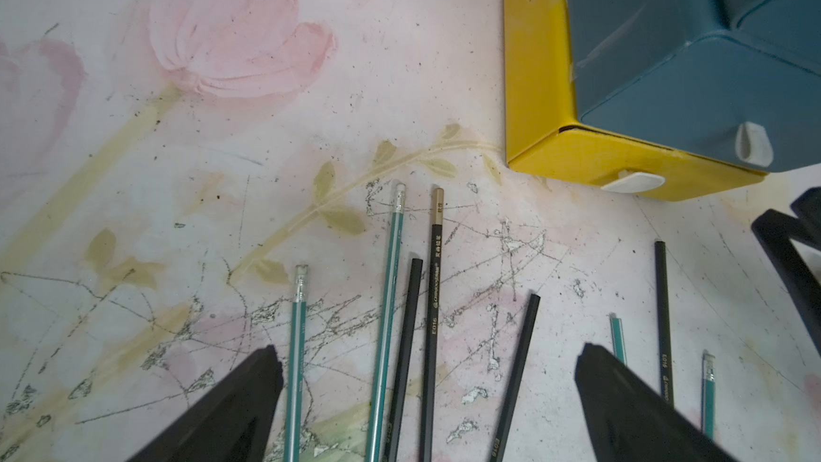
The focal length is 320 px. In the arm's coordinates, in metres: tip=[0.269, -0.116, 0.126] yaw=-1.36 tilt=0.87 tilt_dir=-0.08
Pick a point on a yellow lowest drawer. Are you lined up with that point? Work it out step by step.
Yellow lowest drawer: pixel (536, 106)
Spot straight below the gripper: (371, 338)
Gap right in the image ≈ 0.097 m
Gap up in the image ≈ 0.138 m
Image right, in the arm's axes = (cos(yaw), sin(yaw)) = (cos(-1.36), sin(-1.36)) = (0.209, -0.978)
Image up, in the arm's axes = (-sin(yaw), cos(yaw)) = (0.978, 0.209)
Move = gap right * image right + gap up * image up = 0.097 * (0.209, -0.978) + 0.138 * (0.978, 0.209) = (0.155, -0.066) m
Goal = tip + move = (0.269, -0.116) + (0.155, -0.066) = (0.424, -0.182) m
Distance to move = sqrt(0.155^2 + (-0.066)^2) = 0.168 m
Lined up (within 0.02 m)? 0.168 >= 0.02, so no
